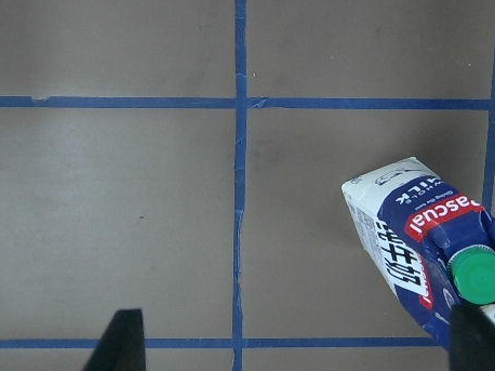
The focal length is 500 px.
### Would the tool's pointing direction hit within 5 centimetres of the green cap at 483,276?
no

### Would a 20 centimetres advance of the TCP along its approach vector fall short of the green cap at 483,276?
no

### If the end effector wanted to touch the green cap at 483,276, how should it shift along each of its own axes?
right by 12.0 centimetres / down by 3.5 centimetres / forward by 12.9 centimetres

